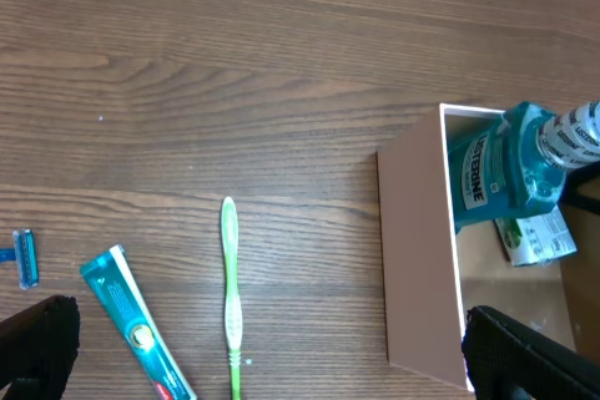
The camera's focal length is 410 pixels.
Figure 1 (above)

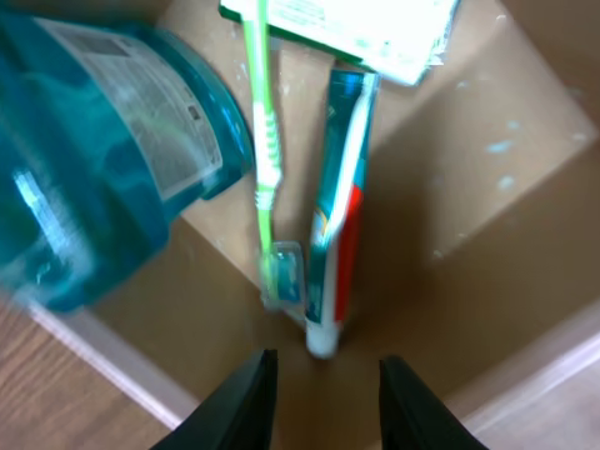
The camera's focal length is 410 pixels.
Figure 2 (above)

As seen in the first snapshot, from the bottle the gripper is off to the left.
